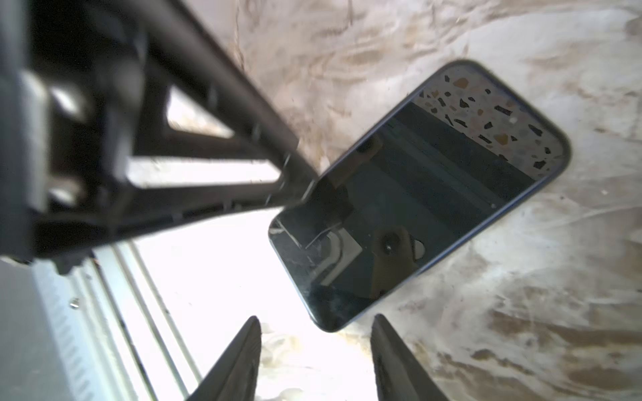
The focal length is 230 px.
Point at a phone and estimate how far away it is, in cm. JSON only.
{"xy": [462, 151], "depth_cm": 12.3}
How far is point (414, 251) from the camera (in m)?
0.124
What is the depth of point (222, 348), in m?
0.163
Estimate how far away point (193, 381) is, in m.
0.168
